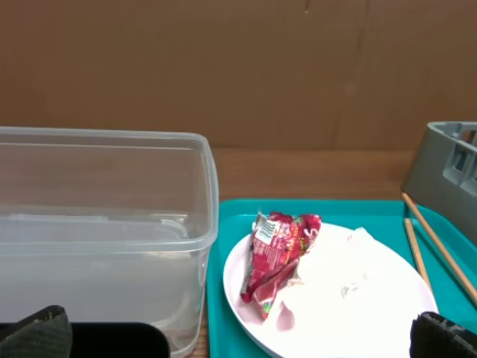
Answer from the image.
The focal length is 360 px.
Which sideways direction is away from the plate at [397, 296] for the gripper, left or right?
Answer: left
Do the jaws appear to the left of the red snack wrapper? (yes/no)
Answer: yes
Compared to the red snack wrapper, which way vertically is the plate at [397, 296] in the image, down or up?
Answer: down
